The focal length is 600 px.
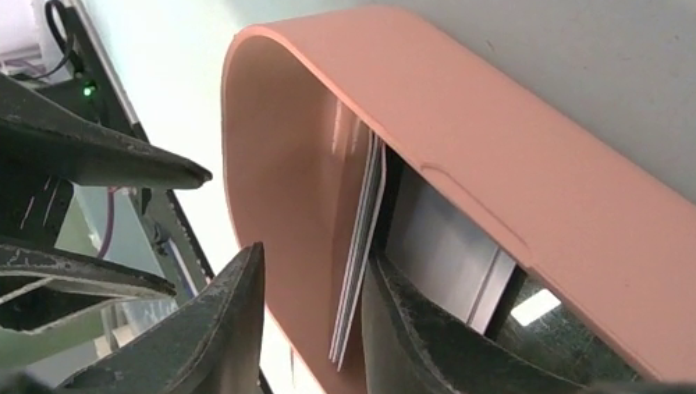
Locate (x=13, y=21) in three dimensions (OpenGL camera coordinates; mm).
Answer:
(-440, 231, -759)

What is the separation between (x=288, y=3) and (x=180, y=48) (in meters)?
0.135

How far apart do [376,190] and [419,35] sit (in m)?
0.050

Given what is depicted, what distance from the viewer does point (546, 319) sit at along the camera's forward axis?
147mm

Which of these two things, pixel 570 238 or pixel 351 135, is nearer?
pixel 570 238

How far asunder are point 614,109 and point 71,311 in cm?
18.1

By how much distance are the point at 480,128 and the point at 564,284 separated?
38 mm

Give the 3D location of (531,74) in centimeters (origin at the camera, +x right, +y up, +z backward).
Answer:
(4.0, 2.7, -13.4)

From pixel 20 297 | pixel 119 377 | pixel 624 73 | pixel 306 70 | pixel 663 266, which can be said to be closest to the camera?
pixel 119 377

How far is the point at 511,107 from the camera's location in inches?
4.85

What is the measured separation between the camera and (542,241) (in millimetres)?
94

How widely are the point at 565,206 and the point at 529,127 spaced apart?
0.075 feet

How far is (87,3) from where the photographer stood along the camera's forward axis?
0.489 m

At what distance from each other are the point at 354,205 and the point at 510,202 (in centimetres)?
9.6

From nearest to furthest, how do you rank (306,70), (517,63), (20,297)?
(517,63)
(306,70)
(20,297)

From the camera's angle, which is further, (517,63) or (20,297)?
(20,297)

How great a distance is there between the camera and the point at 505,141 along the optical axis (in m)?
0.113

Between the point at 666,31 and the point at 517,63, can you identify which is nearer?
the point at 666,31

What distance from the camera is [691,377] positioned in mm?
80

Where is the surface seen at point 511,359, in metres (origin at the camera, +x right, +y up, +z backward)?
(0.022, -0.022, -0.083)

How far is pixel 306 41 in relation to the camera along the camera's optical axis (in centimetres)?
13.2

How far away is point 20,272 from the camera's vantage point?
169mm

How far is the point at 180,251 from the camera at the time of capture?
0.474 meters
